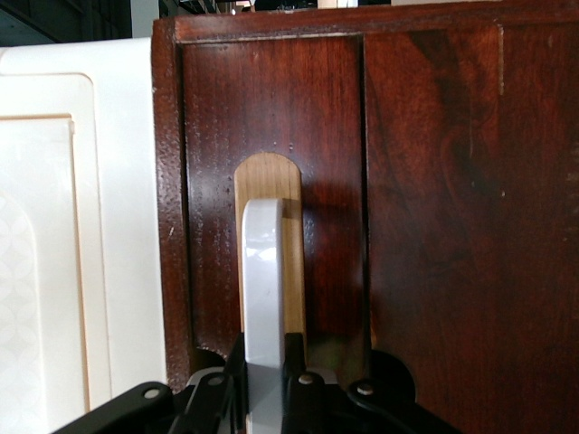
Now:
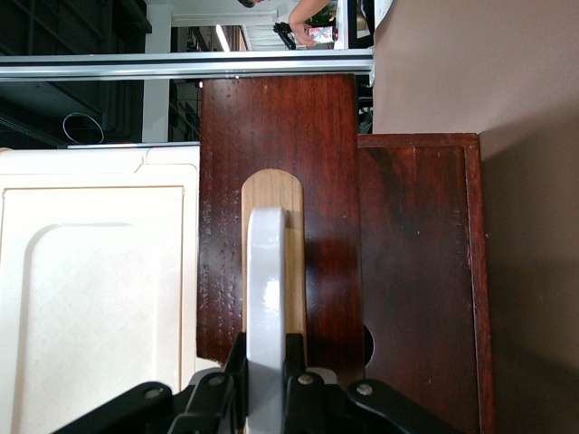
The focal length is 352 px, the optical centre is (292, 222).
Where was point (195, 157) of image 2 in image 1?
[89, 61]
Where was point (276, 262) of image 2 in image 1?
moved
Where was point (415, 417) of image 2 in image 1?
on the gripper
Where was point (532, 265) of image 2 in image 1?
out of view
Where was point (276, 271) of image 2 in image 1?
moved
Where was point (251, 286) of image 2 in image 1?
moved
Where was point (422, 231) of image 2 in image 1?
[511, 192]
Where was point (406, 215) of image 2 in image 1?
[482, 161]
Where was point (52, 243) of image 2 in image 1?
out of view
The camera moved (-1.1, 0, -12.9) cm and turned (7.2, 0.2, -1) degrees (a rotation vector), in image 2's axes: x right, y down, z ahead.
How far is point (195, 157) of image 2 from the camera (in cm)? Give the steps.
Same point in image 1: (89, 61)
Lens distortion: small
Without the rotation = (89, 61) rotated by (-7.2, -0.2, 1) degrees = (99, 108)
Shift in x = 99 - 195 = -96 px
Pixels from centre = 99 - 292 = -193 px
Depth = (focal length * move right - pixels from centre * move ahead) / shift = (352 * (-1.1) - (-193) * (-12.9)) / (-96) = (-387.2 - 2489.7) / (-96) = -2876.9 / (-96) = 30.0 cm
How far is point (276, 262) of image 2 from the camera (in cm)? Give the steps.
Same point in image 1: it moved, so can't triangulate
Depth by eye: about 13.0 cm
